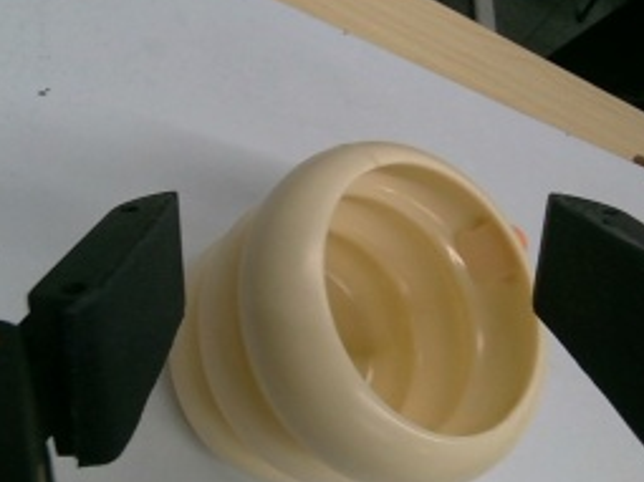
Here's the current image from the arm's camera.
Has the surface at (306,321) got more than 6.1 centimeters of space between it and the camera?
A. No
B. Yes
B
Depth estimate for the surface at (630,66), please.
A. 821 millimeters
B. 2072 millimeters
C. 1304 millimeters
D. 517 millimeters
C
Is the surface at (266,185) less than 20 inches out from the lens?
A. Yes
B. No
A
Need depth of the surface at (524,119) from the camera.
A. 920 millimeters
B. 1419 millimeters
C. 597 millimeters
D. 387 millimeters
D
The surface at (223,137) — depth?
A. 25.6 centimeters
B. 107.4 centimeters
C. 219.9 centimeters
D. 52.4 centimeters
A
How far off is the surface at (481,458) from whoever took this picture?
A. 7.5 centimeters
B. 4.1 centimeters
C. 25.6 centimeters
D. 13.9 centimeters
D
